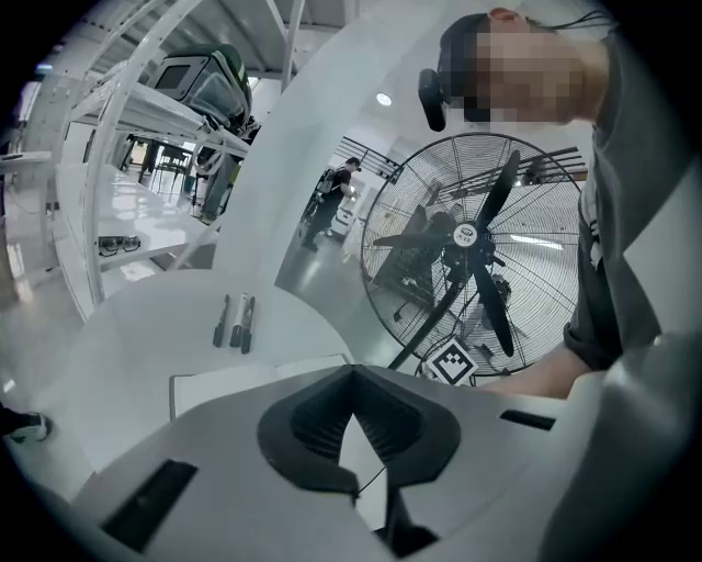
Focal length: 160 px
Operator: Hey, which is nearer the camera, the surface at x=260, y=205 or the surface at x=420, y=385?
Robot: The surface at x=420, y=385.
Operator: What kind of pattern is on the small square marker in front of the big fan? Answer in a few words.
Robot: Black and white blocks
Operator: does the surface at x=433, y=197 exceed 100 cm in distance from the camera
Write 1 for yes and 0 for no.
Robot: 0
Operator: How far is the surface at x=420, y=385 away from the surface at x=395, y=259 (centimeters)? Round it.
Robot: About 56 cm.
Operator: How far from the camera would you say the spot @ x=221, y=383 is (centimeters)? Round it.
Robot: About 17 cm.
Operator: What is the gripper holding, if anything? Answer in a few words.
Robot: Nothing
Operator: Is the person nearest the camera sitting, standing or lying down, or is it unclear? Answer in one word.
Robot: Unclear
